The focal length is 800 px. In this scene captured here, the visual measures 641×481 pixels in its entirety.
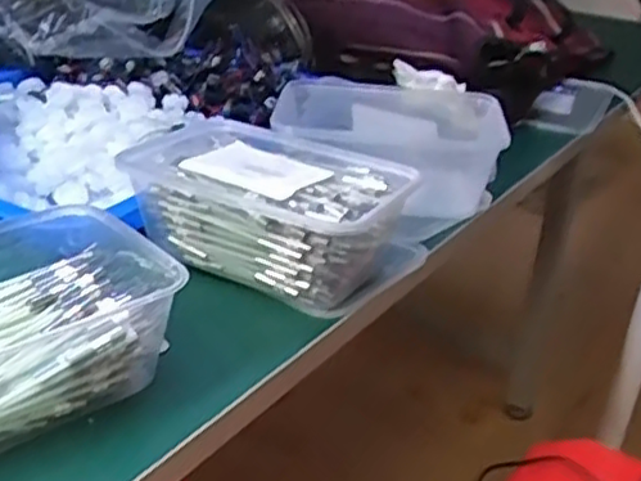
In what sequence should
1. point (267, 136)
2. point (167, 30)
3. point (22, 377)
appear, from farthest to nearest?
point (167, 30)
point (267, 136)
point (22, 377)

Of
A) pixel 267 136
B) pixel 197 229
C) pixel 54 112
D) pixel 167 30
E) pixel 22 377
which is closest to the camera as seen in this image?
pixel 22 377

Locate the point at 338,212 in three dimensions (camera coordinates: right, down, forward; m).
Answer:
(0.010, -0.016, 0.465)

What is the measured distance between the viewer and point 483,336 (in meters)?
1.513

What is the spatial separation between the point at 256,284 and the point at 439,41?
0.409 metres

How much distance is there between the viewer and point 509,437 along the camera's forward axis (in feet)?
4.429

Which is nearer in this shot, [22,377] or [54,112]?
[22,377]

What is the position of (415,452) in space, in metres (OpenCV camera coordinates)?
(0.155, 0.345, 1.306)

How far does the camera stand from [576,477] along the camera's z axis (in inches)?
27.01

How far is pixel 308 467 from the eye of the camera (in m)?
1.286

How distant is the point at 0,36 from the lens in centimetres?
75.0

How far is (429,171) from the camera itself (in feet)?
2.119

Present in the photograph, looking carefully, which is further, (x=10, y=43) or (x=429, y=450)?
(x=429, y=450)

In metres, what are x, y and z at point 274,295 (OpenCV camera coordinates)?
(-0.028, 0.033, 0.486)

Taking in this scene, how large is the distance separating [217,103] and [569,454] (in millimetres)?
437

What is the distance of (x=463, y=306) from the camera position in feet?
4.921

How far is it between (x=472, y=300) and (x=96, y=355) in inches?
46.00

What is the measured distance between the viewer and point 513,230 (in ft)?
4.310

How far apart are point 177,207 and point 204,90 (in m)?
0.238

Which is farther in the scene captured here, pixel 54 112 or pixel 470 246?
pixel 470 246

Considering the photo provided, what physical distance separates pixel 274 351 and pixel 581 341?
3.522ft

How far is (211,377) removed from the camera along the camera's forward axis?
0.466 metres

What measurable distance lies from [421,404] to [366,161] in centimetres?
88.5
